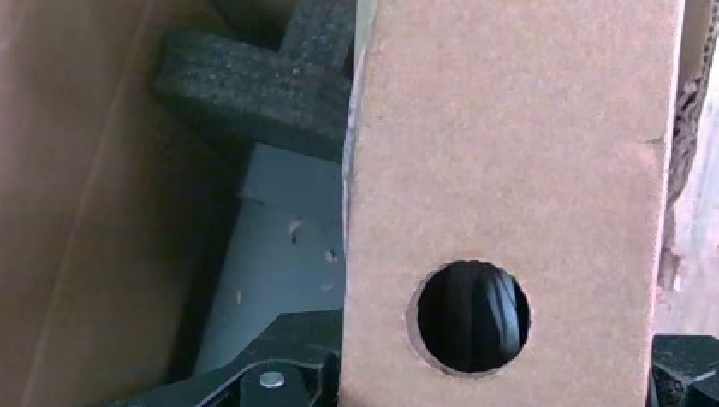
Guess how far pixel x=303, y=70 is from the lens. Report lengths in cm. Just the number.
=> 45.5
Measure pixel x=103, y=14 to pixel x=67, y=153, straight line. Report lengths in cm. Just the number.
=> 7.8
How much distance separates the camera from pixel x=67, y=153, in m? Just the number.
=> 0.427
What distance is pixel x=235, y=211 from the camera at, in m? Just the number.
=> 0.557
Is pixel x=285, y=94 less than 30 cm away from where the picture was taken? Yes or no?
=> no
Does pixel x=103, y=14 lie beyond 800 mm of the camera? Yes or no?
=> no
